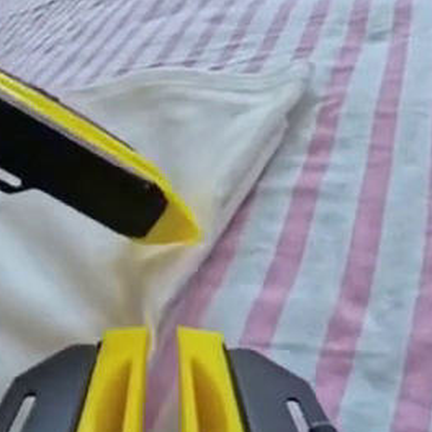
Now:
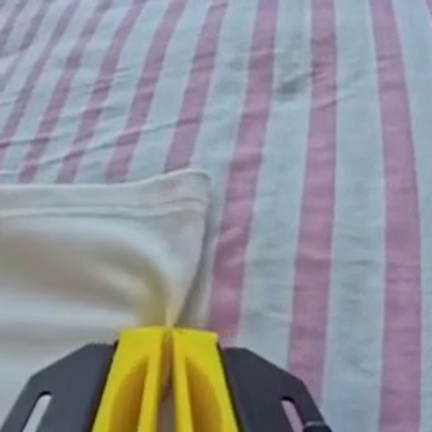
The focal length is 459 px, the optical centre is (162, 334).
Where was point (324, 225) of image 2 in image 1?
[395, 98]
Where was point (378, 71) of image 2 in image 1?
out of view
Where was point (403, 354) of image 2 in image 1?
out of view
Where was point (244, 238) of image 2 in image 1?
[340, 104]
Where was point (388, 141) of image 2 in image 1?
out of view
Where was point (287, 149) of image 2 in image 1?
[372, 64]
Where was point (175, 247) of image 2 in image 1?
[293, 101]
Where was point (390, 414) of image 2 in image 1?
out of view
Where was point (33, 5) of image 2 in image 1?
out of view
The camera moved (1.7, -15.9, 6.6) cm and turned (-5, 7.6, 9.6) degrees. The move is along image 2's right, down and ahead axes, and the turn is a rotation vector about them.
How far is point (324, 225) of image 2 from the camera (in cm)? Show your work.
In image 1: (395, 98)
Lens distortion: too large to triangulate
Depth by eye ≈ 21.1 cm
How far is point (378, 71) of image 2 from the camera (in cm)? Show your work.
In image 1: out of view, so can't triangulate
Depth by eye ≈ 23.1 cm
